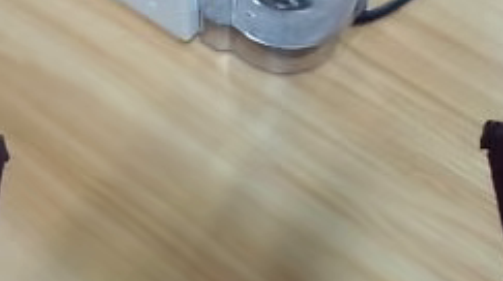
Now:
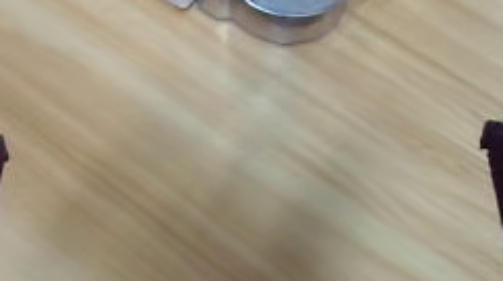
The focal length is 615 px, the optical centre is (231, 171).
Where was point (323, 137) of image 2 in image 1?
[319, 161]
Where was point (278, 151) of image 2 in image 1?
[276, 175]
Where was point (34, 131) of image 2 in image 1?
[43, 154]
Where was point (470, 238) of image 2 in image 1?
[460, 257]
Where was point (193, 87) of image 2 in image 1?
[195, 115]
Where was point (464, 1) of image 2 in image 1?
[451, 33]
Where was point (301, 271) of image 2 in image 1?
out of view
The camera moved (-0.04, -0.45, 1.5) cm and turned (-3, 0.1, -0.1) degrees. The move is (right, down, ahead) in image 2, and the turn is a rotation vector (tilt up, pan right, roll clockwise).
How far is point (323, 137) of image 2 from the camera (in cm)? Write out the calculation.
In image 1: (319, 161)
Lens distortion: small
With the camera's turn undone = (319, 161) rotated by (3, -0.1, 0.1) degrees = (318, 129)
Shift in y = 129 - 137 = -8 px, too small to triangulate
Depth by eye: about 29.3 cm
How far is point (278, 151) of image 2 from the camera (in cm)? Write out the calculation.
In image 1: (276, 175)
Lens distortion: small
With the camera's turn undone = (276, 175) rotated by (3, -0.1, 0.1) degrees = (275, 143)
Shift in y = 143 - 151 = -8 px, too small to triangulate
Depth by eye: about 29.0 cm
